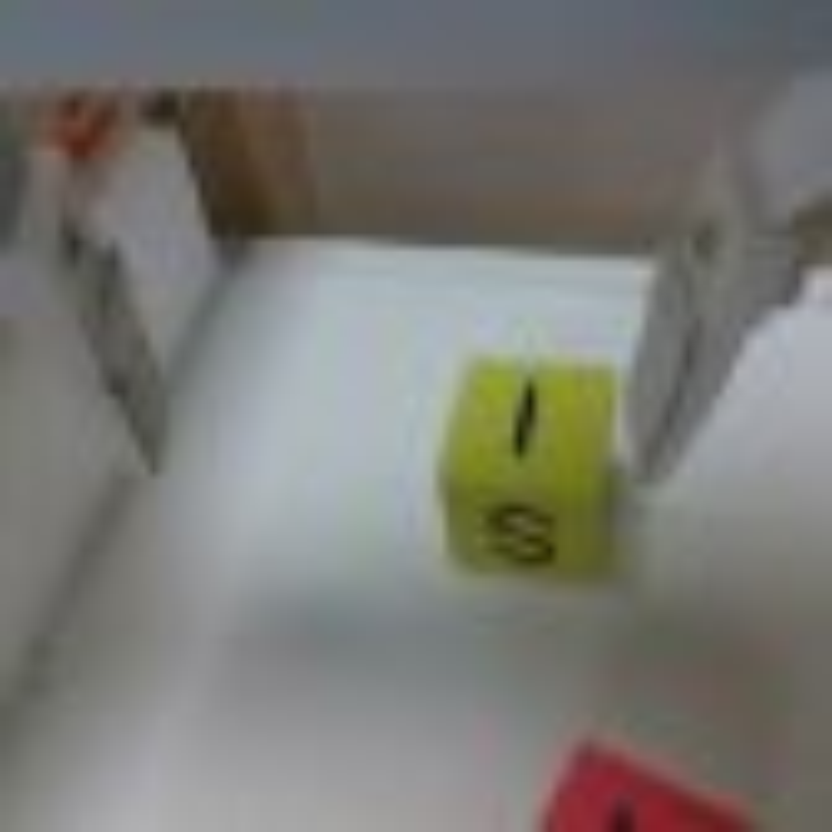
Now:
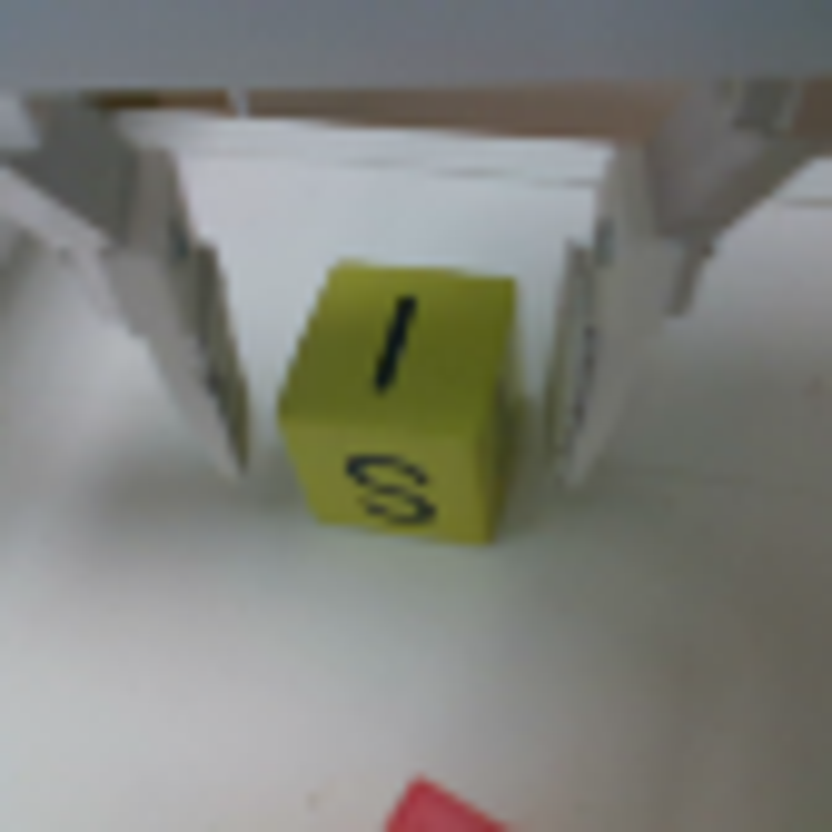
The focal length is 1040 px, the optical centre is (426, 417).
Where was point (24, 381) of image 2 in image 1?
[197, 461]
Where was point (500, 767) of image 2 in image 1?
[624, 752]
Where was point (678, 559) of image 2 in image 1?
[751, 588]
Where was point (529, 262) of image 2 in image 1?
[605, 355]
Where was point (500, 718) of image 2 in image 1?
[620, 714]
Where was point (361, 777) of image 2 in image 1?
[514, 764]
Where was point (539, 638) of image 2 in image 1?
[645, 652]
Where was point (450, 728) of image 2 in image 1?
[581, 723]
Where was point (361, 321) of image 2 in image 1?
[497, 403]
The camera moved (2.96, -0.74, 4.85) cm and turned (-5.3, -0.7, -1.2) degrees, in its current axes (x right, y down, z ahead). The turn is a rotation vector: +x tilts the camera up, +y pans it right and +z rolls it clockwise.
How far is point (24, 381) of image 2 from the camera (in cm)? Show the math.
Match in image 1: (197, 461)
Lens distortion: small
With the camera's turn undone = (197, 461) rotated by (5.3, 0.7, 1.2) degrees = (210, 360)
Disparity in x = 210 - 24 = 186 px
Pixels from centre = 210 - 426 = -216 px
Depth = (focal length × move right - pixels from centre × move ahead) / disparity = (1040 × 2.96 - (-216) × 4.85) / 186 = (3078.4 - (-1047.6)) / 186 = 4126 / 186 = 22.2 cm
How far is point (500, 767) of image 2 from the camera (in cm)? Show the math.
Match in image 1: (624, 752)
Lens distortion: small
With the camera's turn undone = (624, 752) rotated by (5.3, 0.7, 1.2) degrees = (626, 653)
Disparity in x = 626 - 500 = 126 px
Pixels from centre = 626 - 426 = 200 px
Depth = (focal length × move right - pixels from centre × move ahead) / disparity = (1040 × 2.96 - 200 × 4.85) / 126 = (3078.4 - 970) / 126 = 2108.4 / 126 = 16.7 cm
